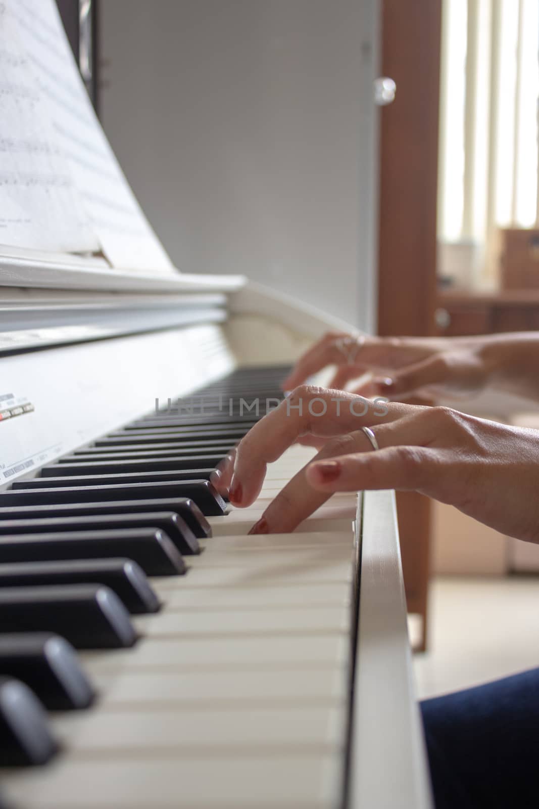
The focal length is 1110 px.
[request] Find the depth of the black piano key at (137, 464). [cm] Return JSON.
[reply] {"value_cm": 58.5}
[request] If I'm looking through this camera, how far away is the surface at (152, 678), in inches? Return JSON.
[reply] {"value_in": 15.5}
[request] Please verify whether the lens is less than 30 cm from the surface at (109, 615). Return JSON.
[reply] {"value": false}
